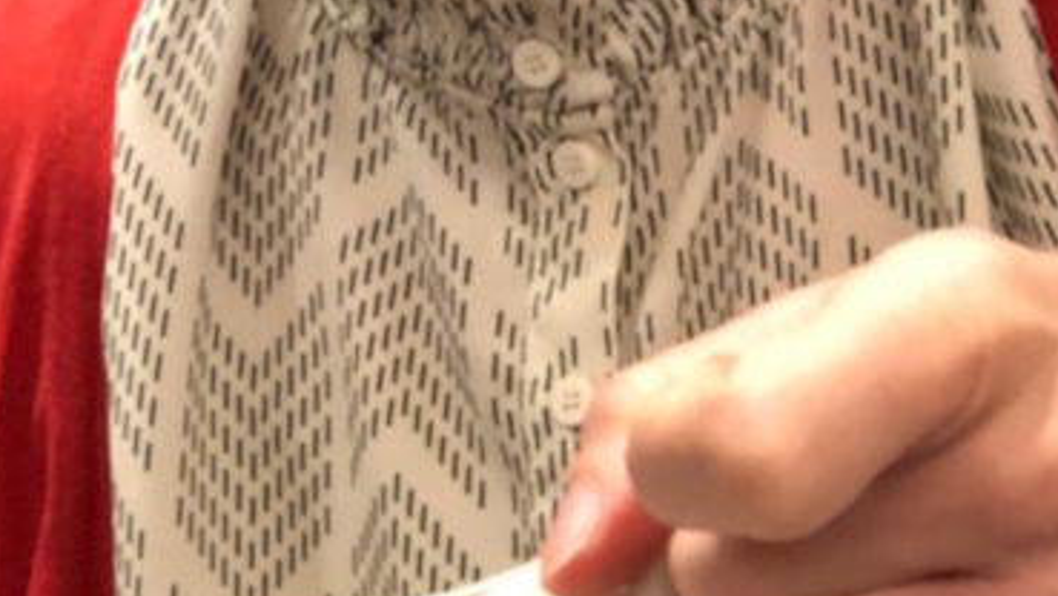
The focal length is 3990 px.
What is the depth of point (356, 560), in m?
1.03
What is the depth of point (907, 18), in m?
1.00
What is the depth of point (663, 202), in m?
0.99
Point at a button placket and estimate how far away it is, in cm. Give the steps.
Location: (597, 236)
Edge pixels: (560, 53), (580, 425)
Apparent size = √((580 − 560)² + (425 − 53)²) = 373 px
Physical size ≈ 9.2 cm
Depth = focal length × physical size ÷ apparent size = 3990 × 9.2 ÷ 373 = 98.4 cm
